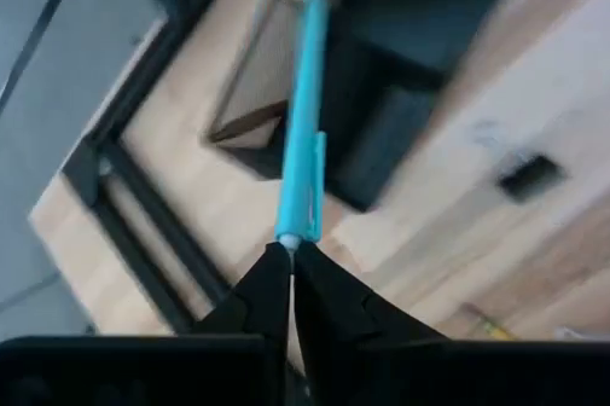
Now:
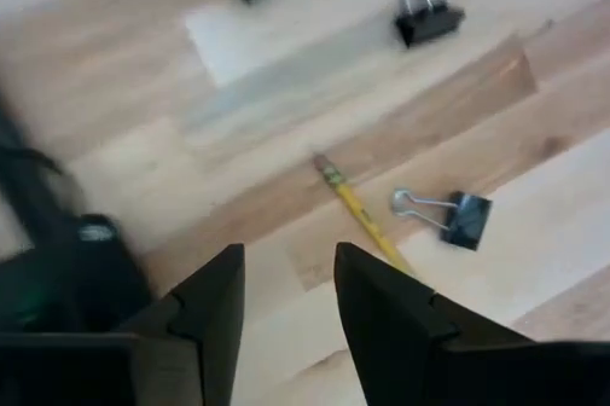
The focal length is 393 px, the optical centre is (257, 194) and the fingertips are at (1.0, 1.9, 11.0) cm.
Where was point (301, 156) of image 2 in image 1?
[450, 309]
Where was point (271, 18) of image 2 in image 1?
[392, 212]
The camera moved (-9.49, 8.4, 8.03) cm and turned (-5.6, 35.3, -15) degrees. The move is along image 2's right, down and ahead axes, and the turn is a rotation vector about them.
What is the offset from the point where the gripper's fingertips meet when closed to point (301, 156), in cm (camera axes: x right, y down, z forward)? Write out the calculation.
Same point in image 1: (450, 309)
Lens distortion: small
Without the rotation = (450, 309) rotated by (5.6, -35.3, 15) degrees = (167, 272)
Parallax in x = 167 - 301 = -134 px
Pixels from centre = 167 - 257 = -90 px
Depth = (focal length · move right - pixels from centre · move ahead) / parallax = (393 · (-9.49) - (-90) · 8.03) / (-134) = (-3729.57 - (-722.7)) / (-134) = -3006.87 / (-134) = 22.4 cm
Right of the camera = (x - centre x) · depth / focal length = (301 - 257) · 22.4 / 393 = 2.5 cm
Down from the camera = (y - centre y) · depth / focal length = (156 - 194) · 22.4 / 393 = -2.2 cm
From the fingertips = (right, down, depth) - fingertips = (2.5, -2.2, 22.4) - (1.0, 1.9, 11.0) = (1.5, -4.1, 11.4) cm
Between the fingers? no
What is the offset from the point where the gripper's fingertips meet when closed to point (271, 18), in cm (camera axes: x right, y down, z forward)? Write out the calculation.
Same point in image 1: (392, 212)
Lens distortion: small
Without the rotation = (392, 212) rotated by (5.6, -35.3, 15) degrees = (140, 174)
Parallax in y = 174 - 18 = 156 px
Pixels from centre = 174 - 194 = -20 px
Depth = (focal length · move down - pixels from centre · move ahead) / parallax = (393 · 8.4 - (-20) · 8.03) / 156 = (3301.2 - (-160.6)) / 156 = 3461.8 / 156 = 22.2 cm
Right of the camera = (x - centre x) · depth / focal length = (271 - 257) · 22.2 / 393 = 0.8 cm
Down from the camera = (y - centre y) · depth / focal length = (18 - 194) · 22.2 / 393 = -9.9 cm
From the fingertips = (right, down, depth) - fingertips = (0.8, -9.9, 22.2) - (1.0, 1.9, 11.0) = (-0.2, -11.8, 11.2) cm
Between the fingers? no
